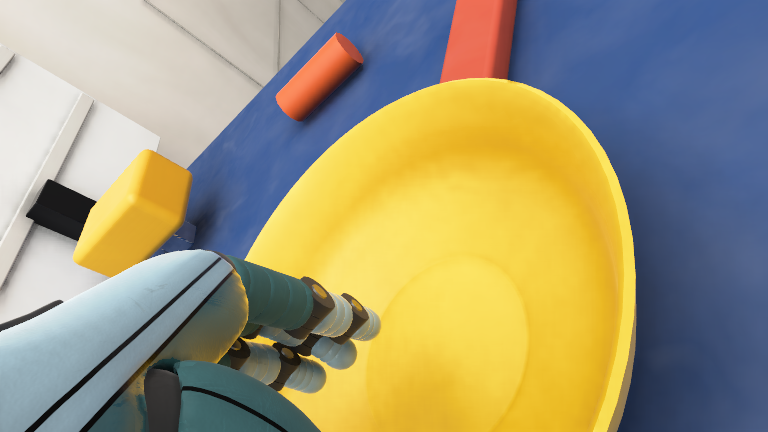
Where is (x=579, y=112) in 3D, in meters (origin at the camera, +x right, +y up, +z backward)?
(0.084, 0.045, -0.223)

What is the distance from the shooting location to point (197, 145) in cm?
92.0

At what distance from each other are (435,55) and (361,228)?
0.452 feet

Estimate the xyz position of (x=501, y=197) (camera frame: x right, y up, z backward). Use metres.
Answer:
(0.047, 0.007, -0.209)

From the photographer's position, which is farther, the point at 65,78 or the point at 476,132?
the point at 65,78

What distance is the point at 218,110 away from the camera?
1.038 meters

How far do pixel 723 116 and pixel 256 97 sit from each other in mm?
457

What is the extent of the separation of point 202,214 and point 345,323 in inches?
14.67

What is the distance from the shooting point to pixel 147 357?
76 millimetres

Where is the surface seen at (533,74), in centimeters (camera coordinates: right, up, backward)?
(7.4, 7.0, -25.6)

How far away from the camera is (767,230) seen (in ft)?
0.497

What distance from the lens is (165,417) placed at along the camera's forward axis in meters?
0.071

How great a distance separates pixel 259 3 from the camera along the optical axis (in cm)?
155.0

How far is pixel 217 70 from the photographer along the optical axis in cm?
112.9

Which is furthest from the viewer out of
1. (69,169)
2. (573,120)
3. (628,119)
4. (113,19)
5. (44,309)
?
(113,19)

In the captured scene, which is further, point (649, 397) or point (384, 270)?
point (384, 270)

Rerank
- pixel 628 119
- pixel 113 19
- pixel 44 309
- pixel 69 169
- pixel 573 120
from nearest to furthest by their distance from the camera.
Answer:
pixel 44 309 < pixel 573 120 < pixel 628 119 < pixel 69 169 < pixel 113 19

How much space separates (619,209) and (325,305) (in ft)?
0.267

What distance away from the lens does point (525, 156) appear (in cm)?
19.3

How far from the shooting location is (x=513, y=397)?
0.175 meters

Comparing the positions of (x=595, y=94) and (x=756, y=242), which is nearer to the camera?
(x=756, y=242)

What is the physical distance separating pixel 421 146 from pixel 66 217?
1.553ft
